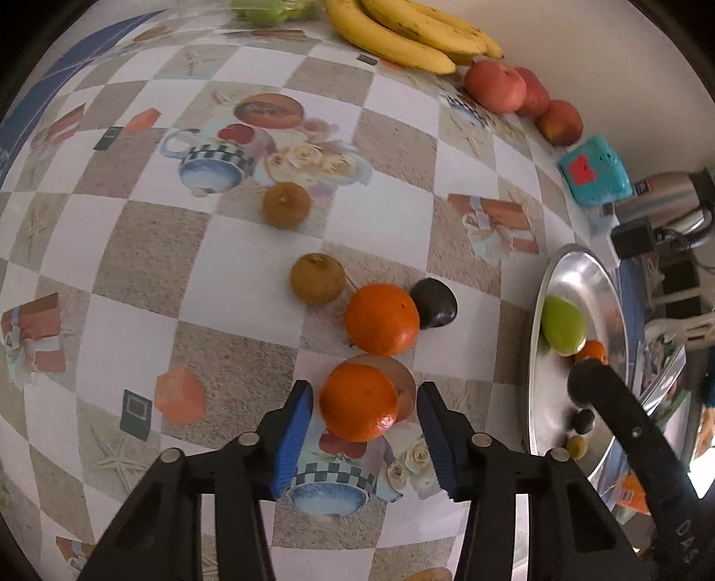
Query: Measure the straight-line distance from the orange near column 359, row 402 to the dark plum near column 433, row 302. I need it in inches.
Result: 2.6
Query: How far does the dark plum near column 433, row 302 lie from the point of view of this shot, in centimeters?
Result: 14.3
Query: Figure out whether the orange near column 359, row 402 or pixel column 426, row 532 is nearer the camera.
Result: orange near column 359, row 402
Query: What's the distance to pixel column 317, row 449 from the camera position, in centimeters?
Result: 13.1
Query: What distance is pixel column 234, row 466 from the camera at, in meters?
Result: 0.061
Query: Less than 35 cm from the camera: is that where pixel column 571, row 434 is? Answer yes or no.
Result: yes
